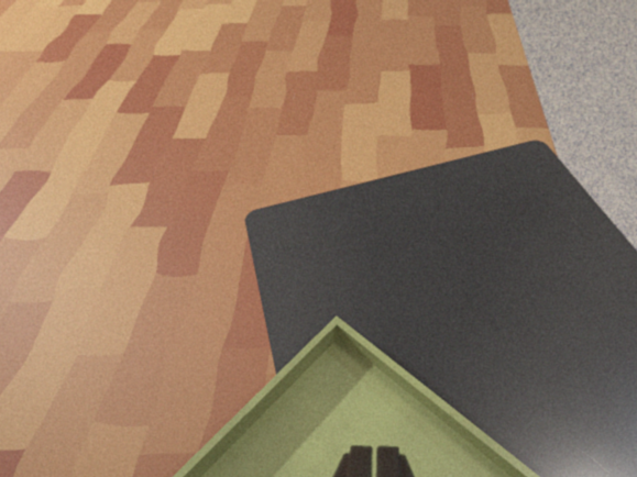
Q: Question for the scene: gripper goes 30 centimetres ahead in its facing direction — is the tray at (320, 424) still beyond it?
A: No.
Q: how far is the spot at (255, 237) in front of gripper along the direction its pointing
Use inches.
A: Around 8.4 inches forward.
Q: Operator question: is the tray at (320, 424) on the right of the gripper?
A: No.
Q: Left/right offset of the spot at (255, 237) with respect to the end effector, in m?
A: Should be 0.086 metres to the left.
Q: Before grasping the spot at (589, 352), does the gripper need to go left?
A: No.
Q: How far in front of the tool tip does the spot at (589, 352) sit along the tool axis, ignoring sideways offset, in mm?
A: About 152 millimetres.
